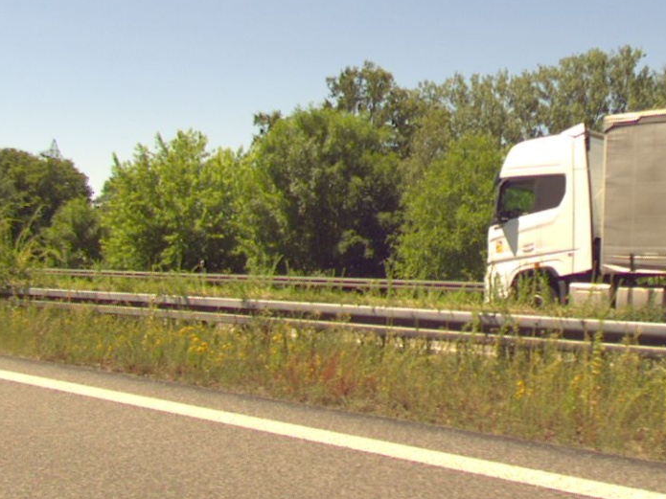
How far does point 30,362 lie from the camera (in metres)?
12.5

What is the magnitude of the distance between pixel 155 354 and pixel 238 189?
127 ft

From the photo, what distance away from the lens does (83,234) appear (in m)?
72.1

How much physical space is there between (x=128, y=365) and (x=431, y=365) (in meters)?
4.11

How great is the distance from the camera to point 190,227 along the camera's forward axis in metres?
54.3

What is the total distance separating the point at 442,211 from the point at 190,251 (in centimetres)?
1872

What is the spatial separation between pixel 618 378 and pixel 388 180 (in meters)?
39.0

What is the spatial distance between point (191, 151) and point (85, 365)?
46.6m

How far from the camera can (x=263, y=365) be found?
37.3 feet

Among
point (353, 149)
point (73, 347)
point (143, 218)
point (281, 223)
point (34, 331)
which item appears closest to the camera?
point (73, 347)

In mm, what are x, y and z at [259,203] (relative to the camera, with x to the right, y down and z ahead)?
(-3559, -2212, 47871)

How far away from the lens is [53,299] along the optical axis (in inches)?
607

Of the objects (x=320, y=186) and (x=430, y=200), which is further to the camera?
(x=320, y=186)

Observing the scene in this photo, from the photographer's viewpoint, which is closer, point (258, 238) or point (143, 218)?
point (258, 238)

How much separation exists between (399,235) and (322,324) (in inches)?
1395

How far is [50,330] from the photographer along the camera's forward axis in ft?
48.4

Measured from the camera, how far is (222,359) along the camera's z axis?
1043 cm

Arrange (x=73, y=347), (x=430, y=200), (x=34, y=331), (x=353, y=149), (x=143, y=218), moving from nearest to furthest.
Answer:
1. (x=73, y=347)
2. (x=34, y=331)
3. (x=430, y=200)
4. (x=353, y=149)
5. (x=143, y=218)

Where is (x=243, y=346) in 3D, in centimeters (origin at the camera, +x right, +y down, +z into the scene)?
(-103, 110, 1143)

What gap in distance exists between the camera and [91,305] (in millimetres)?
14603

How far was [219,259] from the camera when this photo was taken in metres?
55.3

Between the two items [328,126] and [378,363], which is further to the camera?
[328,126]

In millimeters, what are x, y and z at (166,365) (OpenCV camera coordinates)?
(-1981, 1353, 11798)
